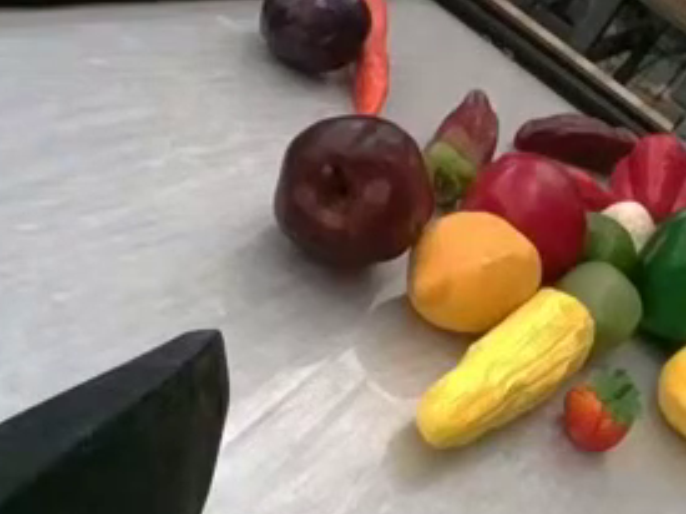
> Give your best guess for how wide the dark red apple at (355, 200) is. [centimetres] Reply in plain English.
For the dark red apple at (355, 200), the width is 6 centimeters.
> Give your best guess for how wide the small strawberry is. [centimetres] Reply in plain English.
For the small strawberry, the width is 4 centimeters.
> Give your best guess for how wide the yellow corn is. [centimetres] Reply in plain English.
For the yellow corn, the width is 4 centimeters.
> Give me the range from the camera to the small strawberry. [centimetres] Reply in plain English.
The small strawberry has a depth from the camera of 35 centimeters.
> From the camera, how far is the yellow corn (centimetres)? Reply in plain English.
In camera coordinates, the yellow corn has a depth of 33 centimeters.
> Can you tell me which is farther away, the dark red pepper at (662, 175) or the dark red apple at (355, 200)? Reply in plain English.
Between the dark red pepper at (662, 175) and the dark red apple at (355, 200), the greater distance from the camera belongs to the dark red pepper.
